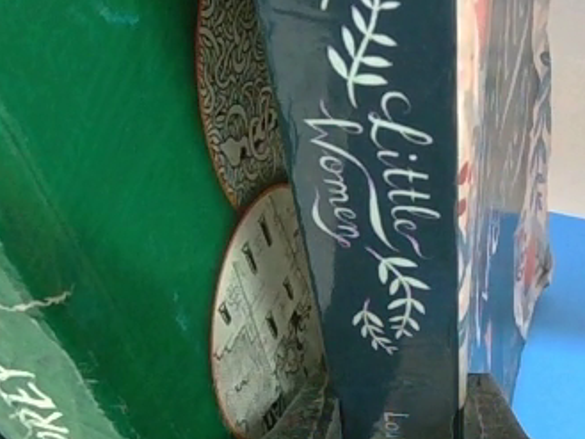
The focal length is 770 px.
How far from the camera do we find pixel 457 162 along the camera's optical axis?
8.5cm

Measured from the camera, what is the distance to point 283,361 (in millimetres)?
134

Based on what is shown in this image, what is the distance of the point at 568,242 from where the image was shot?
28.1 centimetres

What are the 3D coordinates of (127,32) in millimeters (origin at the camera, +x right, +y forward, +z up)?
(-18, 94, 21)

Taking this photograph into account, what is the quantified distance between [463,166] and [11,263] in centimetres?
4.9

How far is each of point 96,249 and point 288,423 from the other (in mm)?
37

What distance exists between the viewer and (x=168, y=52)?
0.331 ft

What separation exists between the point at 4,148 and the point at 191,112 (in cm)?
2.9

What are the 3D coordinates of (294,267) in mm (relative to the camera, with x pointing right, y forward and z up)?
(1, 134, -8)

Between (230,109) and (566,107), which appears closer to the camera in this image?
(230,109)

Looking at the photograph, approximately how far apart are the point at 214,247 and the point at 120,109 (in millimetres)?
27

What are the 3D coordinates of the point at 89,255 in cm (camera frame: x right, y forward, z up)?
(-2.2, 9.3, -0.4)

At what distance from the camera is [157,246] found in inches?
4.06

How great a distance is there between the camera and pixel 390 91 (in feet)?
0.268

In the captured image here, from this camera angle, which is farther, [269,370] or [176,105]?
[269,370]

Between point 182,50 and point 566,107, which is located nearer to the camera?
point 182,50

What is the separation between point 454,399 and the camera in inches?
4.36

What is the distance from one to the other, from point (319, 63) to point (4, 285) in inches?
1.59

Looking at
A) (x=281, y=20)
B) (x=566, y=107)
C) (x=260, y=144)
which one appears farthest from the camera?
(x=566, y=107)

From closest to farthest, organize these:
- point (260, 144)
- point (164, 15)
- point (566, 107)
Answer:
point (164, 15) → point (260, 144) → point (566, 107)

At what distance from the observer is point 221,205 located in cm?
11.4

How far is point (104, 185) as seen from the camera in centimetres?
9.4
